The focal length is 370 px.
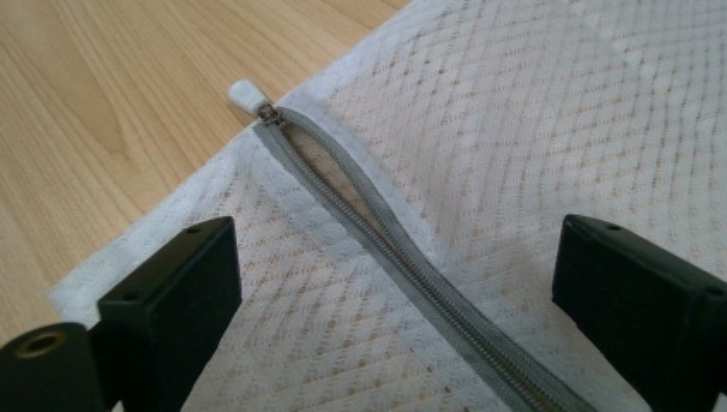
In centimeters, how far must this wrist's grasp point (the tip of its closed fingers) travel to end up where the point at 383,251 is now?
0.8

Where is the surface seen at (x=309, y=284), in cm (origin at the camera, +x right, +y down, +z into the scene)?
(-1.6, 2.3, 11.2)

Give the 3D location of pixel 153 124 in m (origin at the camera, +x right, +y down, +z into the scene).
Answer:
(-0.076, -0.030, 0.135)

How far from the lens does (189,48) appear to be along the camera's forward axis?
14.8cm

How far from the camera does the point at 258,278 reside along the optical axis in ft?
0.370

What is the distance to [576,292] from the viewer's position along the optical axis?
0.270ft

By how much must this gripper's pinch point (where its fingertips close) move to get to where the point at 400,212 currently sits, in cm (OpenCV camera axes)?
(0.3, -0.5, 0.6)

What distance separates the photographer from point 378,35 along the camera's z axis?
14.5 cm

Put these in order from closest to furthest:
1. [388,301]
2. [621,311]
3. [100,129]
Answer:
1. [621,311]
2. [388,301]
3. [100,129]

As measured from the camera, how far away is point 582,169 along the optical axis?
123 millimetres

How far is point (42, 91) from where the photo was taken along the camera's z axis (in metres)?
0.141

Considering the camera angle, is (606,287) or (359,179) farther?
(359,179)

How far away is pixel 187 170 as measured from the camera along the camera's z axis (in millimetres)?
129

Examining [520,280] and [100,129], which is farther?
[100,129]

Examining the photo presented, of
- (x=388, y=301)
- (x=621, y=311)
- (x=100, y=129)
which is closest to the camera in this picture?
(x=621, y=311)

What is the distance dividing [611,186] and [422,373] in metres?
0.086

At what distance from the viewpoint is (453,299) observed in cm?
10.8

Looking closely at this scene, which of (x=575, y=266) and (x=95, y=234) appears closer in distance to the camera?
(x=575, y=266)

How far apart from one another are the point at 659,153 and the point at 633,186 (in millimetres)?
17

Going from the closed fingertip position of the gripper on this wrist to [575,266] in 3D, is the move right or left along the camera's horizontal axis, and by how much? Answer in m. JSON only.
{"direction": "right", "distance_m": 0.038}

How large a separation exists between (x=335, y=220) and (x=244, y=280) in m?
0.033

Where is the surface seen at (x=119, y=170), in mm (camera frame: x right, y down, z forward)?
(-85, -12, 129)

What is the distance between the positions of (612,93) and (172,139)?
0.160 m

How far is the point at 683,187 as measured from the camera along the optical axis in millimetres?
122

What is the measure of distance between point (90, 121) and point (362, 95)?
0.101 m

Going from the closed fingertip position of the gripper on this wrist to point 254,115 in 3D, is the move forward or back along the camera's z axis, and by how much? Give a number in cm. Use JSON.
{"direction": "forward", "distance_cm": 2.1}

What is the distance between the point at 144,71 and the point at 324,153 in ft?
0.273
